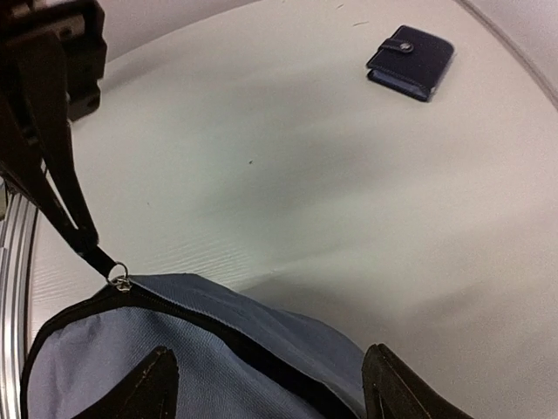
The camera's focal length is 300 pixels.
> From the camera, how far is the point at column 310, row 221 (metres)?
~0.253 m.
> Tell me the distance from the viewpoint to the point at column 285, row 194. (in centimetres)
~26.9 cm.
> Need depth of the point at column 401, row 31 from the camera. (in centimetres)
~30.1 cm.
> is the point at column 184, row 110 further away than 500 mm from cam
Nope.
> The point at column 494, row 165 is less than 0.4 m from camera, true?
Yep.
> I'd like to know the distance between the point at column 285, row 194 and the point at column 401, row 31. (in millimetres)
~253 mm.
